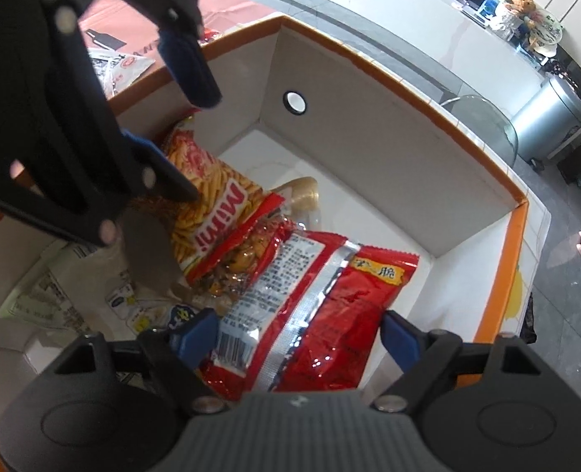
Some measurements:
depth from camera for pixel (550, 319)
approximately 77.1 cm
camera to pixel (440, 369) distance pls
approximately 7.0 cm
How far is pixel (491, 99) from where the picture was taken?
approximately 118.7 cm
Distance of pixel (550, 319) relative to the crinkly red foil snack packet near (317, 315)?
approximately 112.0 cm
Can you tell how far the crinkly red foil snack packet near (317, 315) is from the camera?
approximately 12.9 cm
Tell me the distance from the viewpoint to pixel (310, 68).
approximately 20.3 cm
